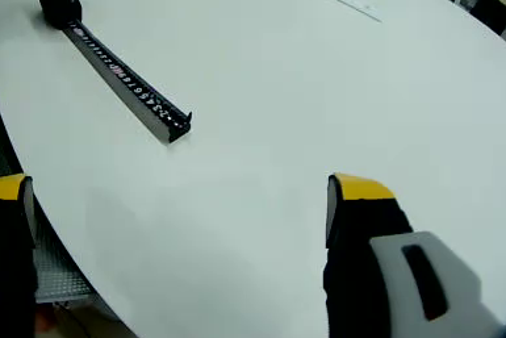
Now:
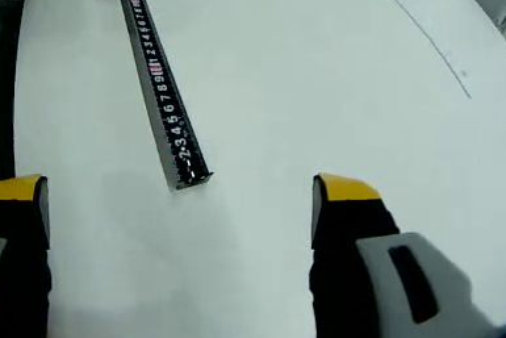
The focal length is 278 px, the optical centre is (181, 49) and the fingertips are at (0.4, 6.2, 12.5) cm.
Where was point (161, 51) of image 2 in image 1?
[116, 59]
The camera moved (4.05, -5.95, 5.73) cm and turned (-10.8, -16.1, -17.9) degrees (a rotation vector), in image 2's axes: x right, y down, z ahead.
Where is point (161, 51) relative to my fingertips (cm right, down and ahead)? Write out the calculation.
In image 1: (116, 59)
Lens distortion: small
Corrected for the turn = (116, 59) rotated by (10.8, 16.1, 17.9) degrees = (202, -1)
Disparity in y = -1 − 51 = -52 px
Pixels from centre = -1 − 49 = -50 px
Depth = (focal length × move down − pixels from centre × move ahead) / disparity = (278 × (-5.95) − (-50) × 5.73) / (-52) = (-1654.1 − (-286.5)) / (-52) = -1367.6 / (-52) = 26.3 cm
Right of the camera = (x − centre x) × depth / focal length = (161 − 181) × 26.3 / 278 = -1.9 cm
Down from the camera = (y − centre y) × depth / focal length = (51 − 49) × 26.3 / 278 = 0.2 cm
From the fingertips = (right, down, depth) − fingertips = (-1.9, 0.2, 26.3) − (0.4, 6.2, 12.5) = (-2.3, -6.0, 13.8) cm
Would the fingertips close on that exact spot? no
